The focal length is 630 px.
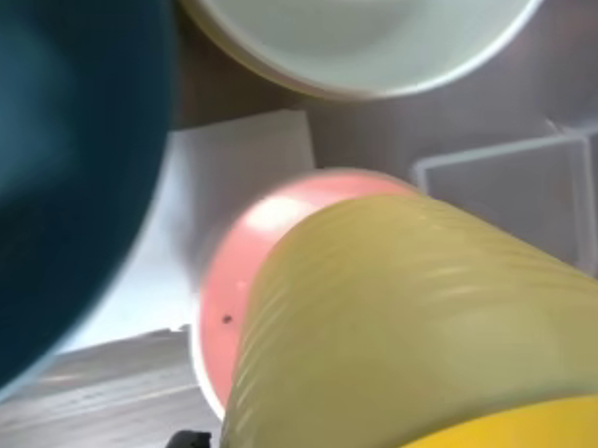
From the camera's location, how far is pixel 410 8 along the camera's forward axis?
222 mm

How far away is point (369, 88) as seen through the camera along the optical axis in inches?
7.23

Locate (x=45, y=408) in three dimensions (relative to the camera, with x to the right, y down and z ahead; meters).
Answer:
(-0.095, 0.070, 0.224)

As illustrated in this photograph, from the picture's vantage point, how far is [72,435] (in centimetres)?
22.9

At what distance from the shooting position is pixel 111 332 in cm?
22.5

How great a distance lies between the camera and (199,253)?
0.758ft

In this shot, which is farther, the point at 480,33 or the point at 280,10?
the point at 280,10

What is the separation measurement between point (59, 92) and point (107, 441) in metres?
0.14

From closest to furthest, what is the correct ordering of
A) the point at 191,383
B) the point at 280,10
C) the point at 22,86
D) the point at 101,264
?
1. the point at 101,264
2. the point at 22,86
3. the point at 280,10
4. the point at 191,383

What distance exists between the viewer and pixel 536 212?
11.00 inches

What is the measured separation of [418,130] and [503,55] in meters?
0.05

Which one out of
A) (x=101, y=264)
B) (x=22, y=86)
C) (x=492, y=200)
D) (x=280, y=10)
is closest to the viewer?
(x=101, y=264)

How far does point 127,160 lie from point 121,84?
0.02 meters

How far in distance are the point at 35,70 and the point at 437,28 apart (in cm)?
12.6

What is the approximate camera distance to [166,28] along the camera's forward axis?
0.446 ft

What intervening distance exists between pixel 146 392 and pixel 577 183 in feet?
0.65

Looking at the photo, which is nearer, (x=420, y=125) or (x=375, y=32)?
(x=375, y=32)

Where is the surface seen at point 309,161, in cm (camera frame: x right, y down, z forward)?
(0.3, -2.3, 24.1)

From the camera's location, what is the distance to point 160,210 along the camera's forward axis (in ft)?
0.74

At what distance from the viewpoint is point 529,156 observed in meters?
0.28

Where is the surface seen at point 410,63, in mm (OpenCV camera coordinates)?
(33, -49, 199)

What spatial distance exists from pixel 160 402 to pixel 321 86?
0.14 meters
